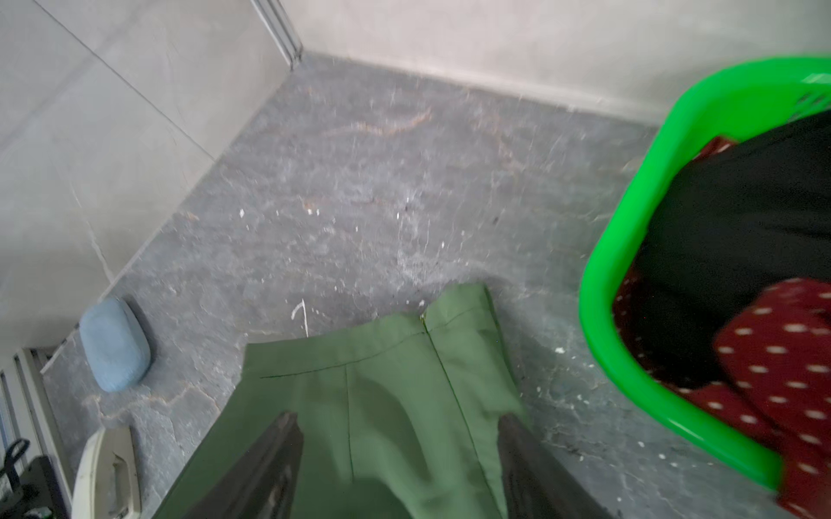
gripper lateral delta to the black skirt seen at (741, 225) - 21.4 cm to the right
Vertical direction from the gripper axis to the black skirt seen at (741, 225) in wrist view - Up
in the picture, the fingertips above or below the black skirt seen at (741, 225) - Below
